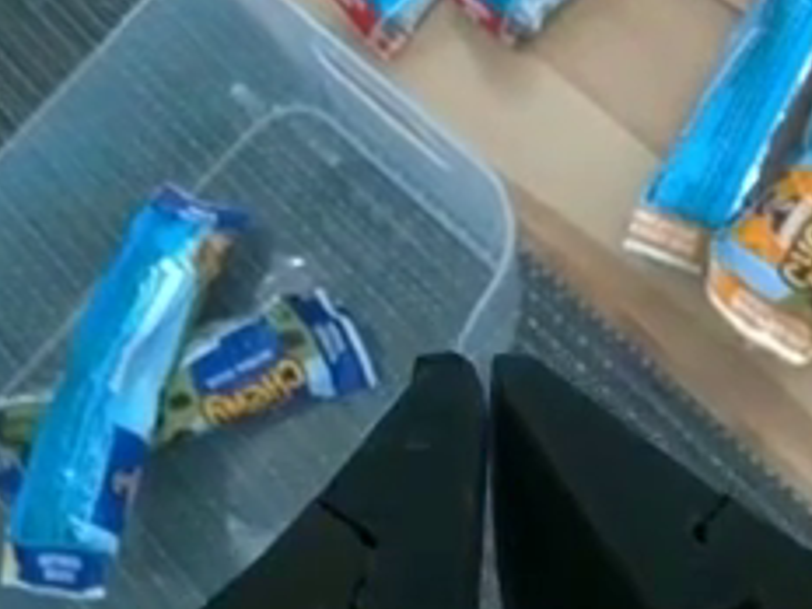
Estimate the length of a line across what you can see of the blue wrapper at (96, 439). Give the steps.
Physical size ≈ 12.8 cm
Endpoints: (39, 591), (189, 199)
Apparent size = √((189 - 39)² + (591 - 199)²) = 420 px
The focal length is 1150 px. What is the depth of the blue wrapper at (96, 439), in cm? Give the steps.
Depth = focal length · physical size / apparent size = 1150 · 12.8 / 420 = 35.0 cm
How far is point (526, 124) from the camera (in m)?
0.384
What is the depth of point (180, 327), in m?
0.356
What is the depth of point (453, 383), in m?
0.098
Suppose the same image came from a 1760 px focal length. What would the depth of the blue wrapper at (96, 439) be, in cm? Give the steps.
Depth = focal length · physical size / apparent size = 1760 · 12.8 / 420 = 53.6 cm
